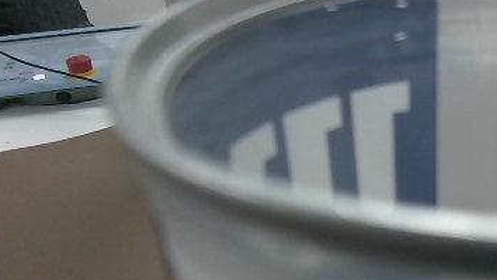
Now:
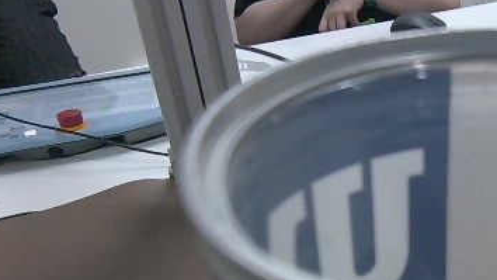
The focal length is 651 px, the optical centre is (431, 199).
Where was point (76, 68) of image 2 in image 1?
[84, 20]
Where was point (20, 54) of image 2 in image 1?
[29, 4]
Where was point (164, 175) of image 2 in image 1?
hidden
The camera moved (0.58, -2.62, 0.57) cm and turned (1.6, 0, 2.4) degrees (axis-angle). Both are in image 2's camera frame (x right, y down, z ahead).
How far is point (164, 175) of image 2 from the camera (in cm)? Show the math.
In image 1: hidden, so can't triangulate
Estimated depth ≈ 77.1 cm
